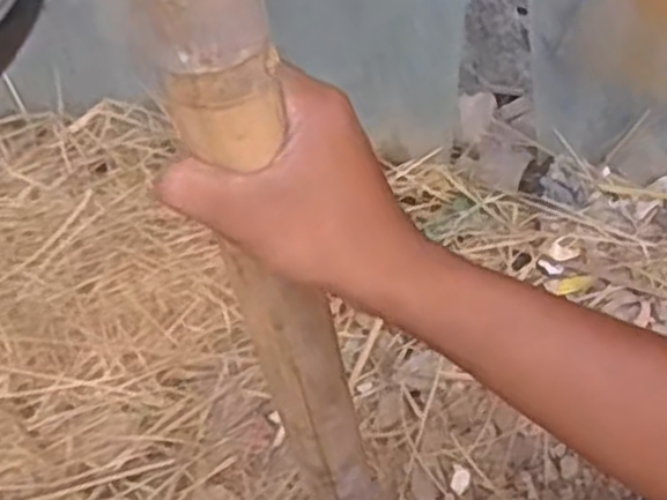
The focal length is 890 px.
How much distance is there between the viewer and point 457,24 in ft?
3.72

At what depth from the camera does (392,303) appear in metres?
0.37

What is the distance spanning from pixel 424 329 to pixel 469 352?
0.069 feet

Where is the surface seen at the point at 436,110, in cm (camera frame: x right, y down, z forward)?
(14.1, -18.7, 118.9)

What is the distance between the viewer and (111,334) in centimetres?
113.0

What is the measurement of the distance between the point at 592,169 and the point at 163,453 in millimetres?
625

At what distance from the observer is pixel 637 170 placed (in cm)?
115.0

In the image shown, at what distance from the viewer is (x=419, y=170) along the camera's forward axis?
48.26 inches

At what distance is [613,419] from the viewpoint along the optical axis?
1.158ft

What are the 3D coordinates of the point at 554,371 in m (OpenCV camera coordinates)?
(0.091, 0.051, 0.359)

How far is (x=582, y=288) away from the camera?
1077 millimetres

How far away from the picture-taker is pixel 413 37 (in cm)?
115.8

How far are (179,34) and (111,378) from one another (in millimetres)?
817

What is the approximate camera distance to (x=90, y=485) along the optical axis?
102.4 centimetres

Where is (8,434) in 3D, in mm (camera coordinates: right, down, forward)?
(-321, 193, 1068)
